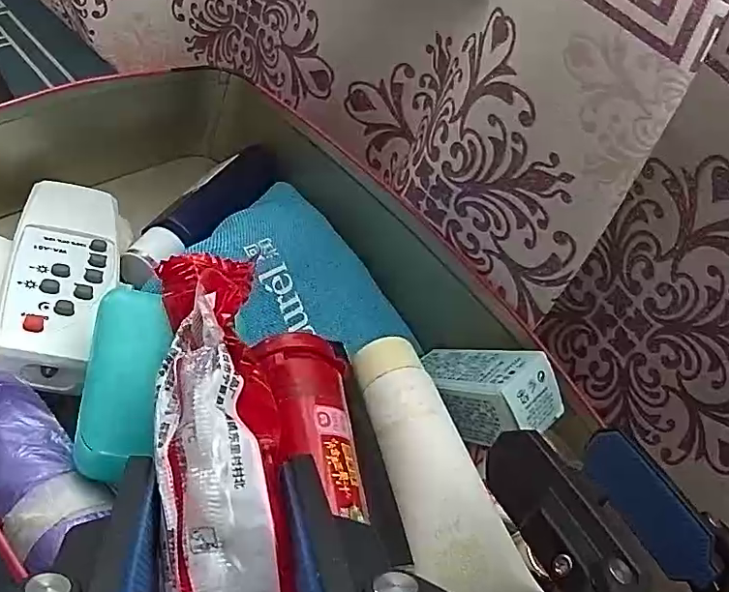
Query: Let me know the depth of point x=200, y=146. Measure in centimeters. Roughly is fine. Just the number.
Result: 28
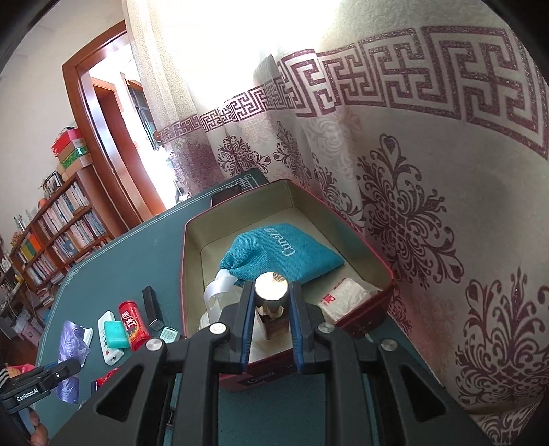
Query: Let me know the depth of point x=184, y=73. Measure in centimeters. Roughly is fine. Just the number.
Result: 39
